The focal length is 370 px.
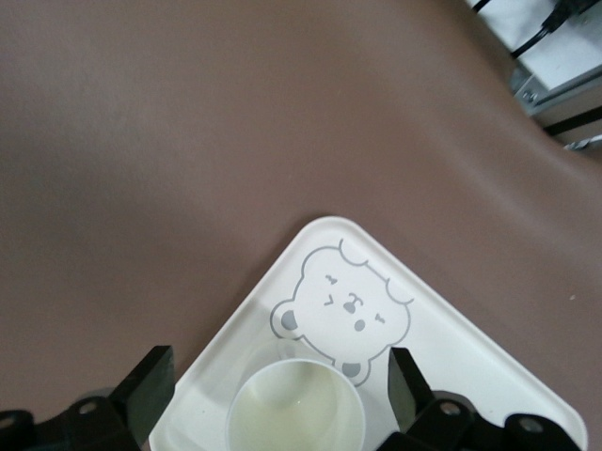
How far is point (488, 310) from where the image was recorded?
30.9cm

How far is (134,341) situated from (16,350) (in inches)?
3.01

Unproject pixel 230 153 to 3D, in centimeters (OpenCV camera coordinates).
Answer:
(-5.6, -5.8, 28.0)

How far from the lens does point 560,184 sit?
0.324 metres

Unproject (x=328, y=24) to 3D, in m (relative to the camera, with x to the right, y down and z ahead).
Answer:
(0.020, -0.169, 0.298)

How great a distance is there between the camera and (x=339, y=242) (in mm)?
285

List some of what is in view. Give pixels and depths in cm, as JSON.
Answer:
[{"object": "tray", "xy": [470, 367], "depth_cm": 30.1}, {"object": "cup", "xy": [296, 413], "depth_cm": 26.8}]

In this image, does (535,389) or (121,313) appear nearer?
(121,313)

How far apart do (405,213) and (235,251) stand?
0.463 ft

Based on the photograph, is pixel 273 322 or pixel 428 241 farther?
pixel 428 241

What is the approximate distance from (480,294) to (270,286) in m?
0.179

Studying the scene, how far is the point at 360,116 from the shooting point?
29.8 cm

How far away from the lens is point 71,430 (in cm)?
9.8

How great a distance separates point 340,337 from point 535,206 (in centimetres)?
20.8

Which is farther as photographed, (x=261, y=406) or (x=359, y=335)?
(x=359, y=335)

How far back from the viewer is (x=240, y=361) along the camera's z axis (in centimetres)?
26.7

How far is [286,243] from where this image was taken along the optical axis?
284 millimetres

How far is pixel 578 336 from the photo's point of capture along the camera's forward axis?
1.055ft
